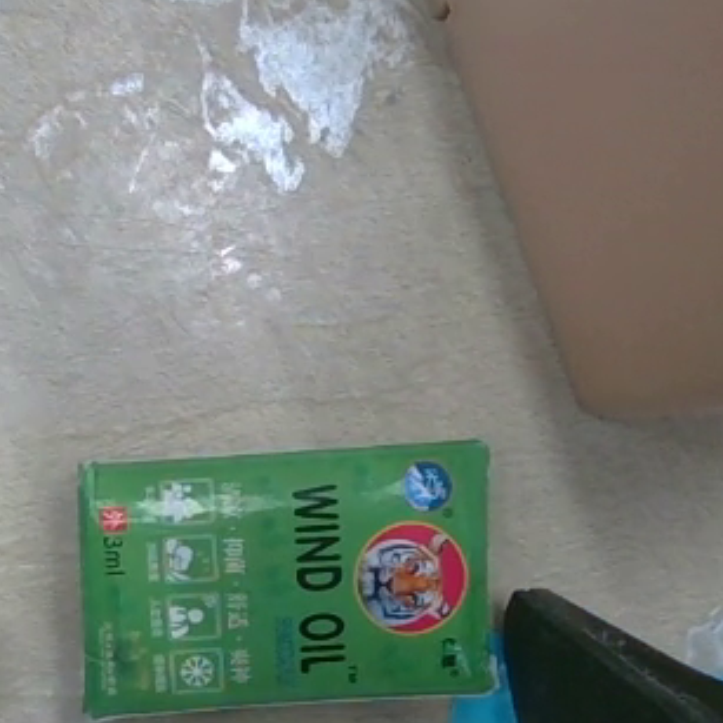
The real-world length of the green packet comes to approximately 2.1 inches.
The physical width of the green packet comes out to 1.3 inches.
